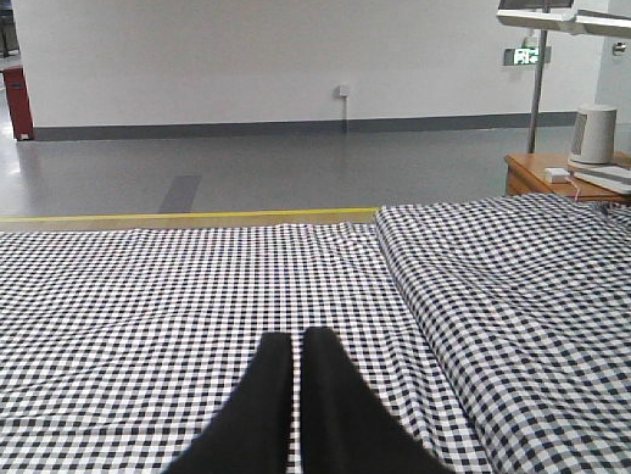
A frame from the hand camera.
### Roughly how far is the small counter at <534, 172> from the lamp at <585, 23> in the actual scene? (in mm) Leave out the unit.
513

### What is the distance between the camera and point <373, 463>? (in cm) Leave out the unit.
7.4

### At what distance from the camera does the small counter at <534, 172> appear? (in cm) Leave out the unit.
186.0

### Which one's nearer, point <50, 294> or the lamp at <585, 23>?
point <50, 294>

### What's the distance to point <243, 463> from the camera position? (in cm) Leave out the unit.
7.3

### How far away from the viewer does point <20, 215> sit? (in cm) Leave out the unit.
300.2

